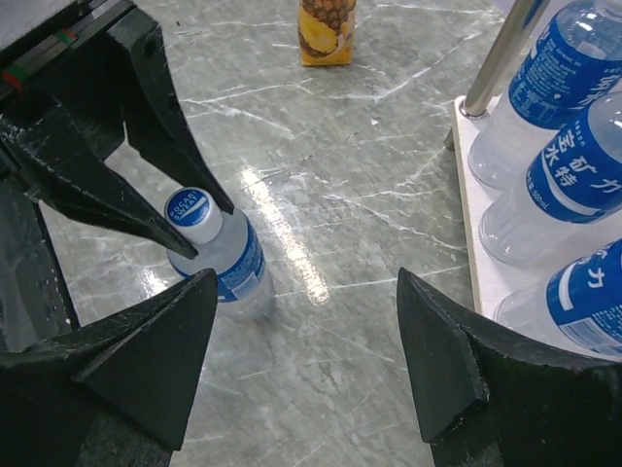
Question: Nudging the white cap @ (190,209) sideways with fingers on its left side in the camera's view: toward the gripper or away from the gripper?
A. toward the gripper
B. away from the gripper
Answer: A

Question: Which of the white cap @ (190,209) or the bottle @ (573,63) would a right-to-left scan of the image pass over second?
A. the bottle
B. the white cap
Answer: B

